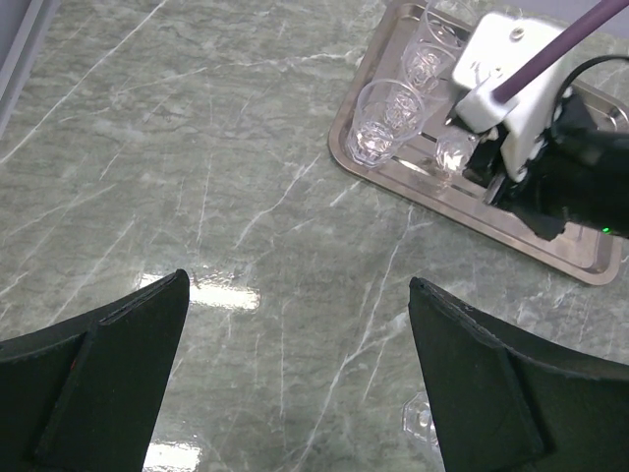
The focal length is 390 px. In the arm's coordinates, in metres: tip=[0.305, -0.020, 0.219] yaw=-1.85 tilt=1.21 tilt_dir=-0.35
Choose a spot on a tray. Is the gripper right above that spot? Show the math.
Tray: pixel (584, 253)
Where the gripper would land: (261, 330)
Offset right in the picture ≈ 0.353 m
Offset up in the picture ≈ 0.094 m
Picture right, in the arm's axes = (cos(yaw), sin(yaw)) = (cos(-1.85), sin(-1.85)) = (-0.276, -0.961)
Picture up, in the arm's axes = (-sin(yaw), cos(yaw)) = (0.961, -0.276)
Move = offset right × picture right + offset up × picture up = 0.353 × (-0.276, -0.961) + 0.094 × (0.961, -0.276) = (-0.007, -0.365) m
Target = tip + move = (0.305, -0.020) + (-0.007, -0.365) = (0.298, -0.385) m
Distance to move = √((-0.007)² + (-0.365)²) = 0.365 m
Lined up (within 0.02 m)? 0.365 ≥ 0.02, so no
